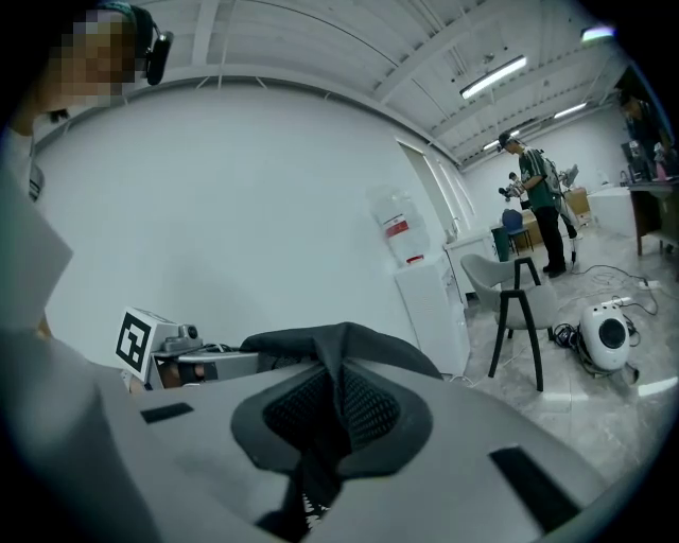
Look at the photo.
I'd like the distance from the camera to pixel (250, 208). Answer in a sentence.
The distance between the lens and pixel (250, 208) is 64.2 centimetres.
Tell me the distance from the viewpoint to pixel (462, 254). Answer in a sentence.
From where the picture was taken, pixel (462, 254) is about 144.7 centimetres away.
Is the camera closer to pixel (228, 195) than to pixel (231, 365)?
No.
